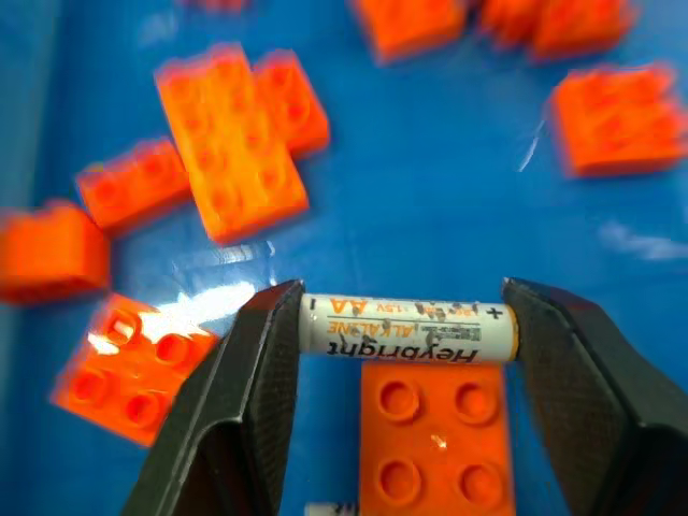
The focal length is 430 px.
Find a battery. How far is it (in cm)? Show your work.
Location: (407, 330)
Endpoints: (300, 324), (518, 335)
Size in pixels = √((518 - 300)² + (335 - 324)²) = 218 px
True size ≈ 4.9 cm
Depth = focal length × true size / size in pixels = 430 × 4.9 / 218 = 9.7 cm
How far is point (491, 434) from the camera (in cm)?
9.6
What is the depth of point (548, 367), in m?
0.08
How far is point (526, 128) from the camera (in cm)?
14.7
